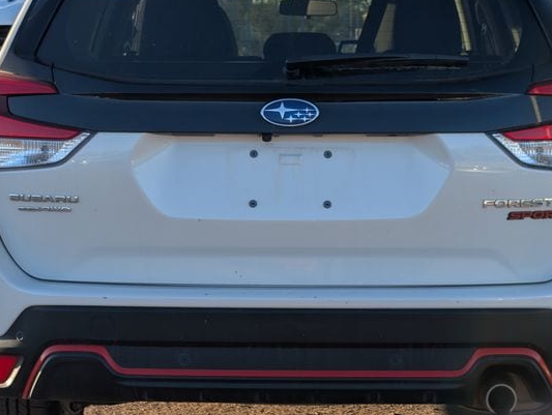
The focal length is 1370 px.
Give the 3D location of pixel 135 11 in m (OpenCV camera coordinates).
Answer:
(-0.41, -0.57, 3.99)

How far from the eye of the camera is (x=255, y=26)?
4193mm

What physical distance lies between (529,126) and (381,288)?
58 centimetres

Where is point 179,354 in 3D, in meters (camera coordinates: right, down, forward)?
(-0.26, 0.39, 3.67)

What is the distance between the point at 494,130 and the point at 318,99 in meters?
0.47

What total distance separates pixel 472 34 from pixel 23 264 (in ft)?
4.75

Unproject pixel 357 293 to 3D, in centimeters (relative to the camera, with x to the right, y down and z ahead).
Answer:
(22, 23, 363)

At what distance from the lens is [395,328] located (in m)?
3.61

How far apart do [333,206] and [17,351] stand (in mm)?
947

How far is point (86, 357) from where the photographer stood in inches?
145

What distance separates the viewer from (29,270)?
3749 mm

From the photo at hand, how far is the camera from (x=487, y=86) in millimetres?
3659

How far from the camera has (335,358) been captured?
364 cm

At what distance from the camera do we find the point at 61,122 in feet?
12.1

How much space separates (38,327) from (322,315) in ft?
2.52

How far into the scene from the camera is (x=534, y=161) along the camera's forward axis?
3.66 meters

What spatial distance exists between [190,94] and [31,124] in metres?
0.44

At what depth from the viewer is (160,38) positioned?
397 cm
